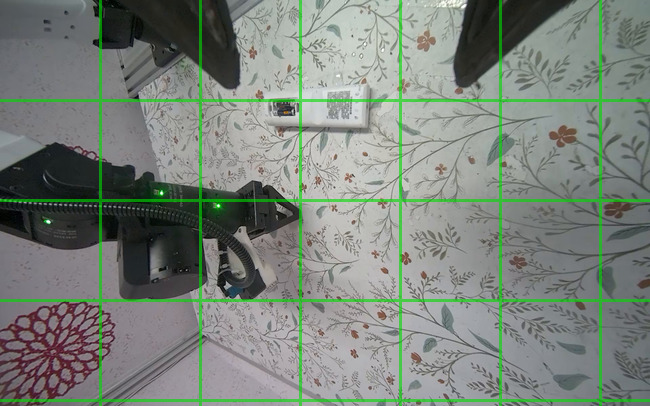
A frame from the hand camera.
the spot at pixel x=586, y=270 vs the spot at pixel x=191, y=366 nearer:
the spot at pixel x=586, y=270
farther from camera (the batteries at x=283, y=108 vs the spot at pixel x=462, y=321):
the batteries at x=283, y=108
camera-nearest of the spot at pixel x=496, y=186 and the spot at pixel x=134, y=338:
the spot at pixel x=496, y=186
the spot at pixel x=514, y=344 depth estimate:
27.2 centimeters
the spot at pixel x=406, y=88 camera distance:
27.3 centimeters
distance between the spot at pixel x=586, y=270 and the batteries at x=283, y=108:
40.8 centimeters
